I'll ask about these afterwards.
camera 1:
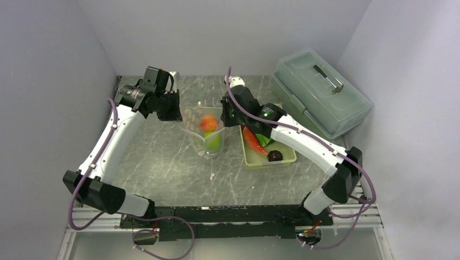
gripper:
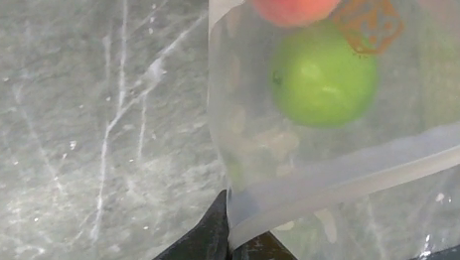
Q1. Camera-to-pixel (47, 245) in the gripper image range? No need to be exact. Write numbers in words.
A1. fifteen inches

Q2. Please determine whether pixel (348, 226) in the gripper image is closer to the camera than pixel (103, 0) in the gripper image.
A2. no

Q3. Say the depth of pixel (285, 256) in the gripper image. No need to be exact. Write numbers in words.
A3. three inches

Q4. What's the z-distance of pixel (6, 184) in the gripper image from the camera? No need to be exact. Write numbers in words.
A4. fifteen inches

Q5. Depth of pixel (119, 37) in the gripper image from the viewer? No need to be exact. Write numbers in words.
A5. fourteen inches

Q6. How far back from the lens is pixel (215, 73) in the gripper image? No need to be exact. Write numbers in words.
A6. fourteen inches

